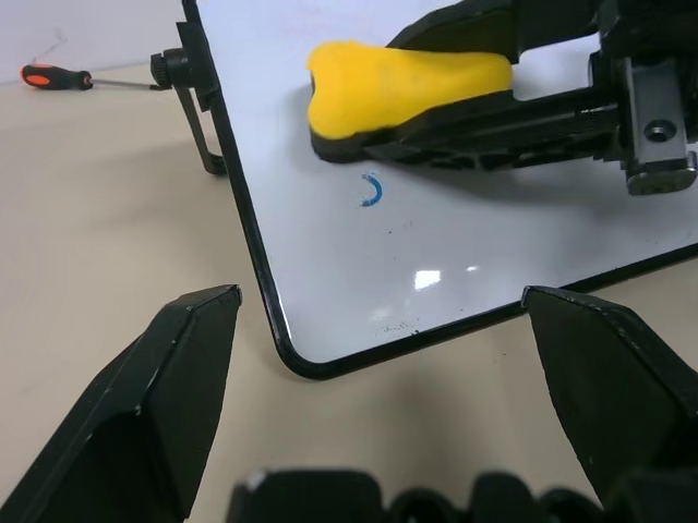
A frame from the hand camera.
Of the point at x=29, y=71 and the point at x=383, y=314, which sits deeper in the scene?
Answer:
I'd go with the point at x=29, y=71.
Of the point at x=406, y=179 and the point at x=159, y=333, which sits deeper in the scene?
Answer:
I'd go with the point at x=406, y=179.
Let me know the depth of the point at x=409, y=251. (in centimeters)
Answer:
The depth is 14.5 cm.
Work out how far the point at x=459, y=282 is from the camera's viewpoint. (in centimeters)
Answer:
14.4 cm.
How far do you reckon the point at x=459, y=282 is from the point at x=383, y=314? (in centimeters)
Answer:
I get 2.8 cm.
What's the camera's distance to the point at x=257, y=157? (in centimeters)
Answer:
14.6 cm from the camera.
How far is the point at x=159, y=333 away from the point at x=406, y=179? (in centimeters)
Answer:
Roughly 10.5 cm.
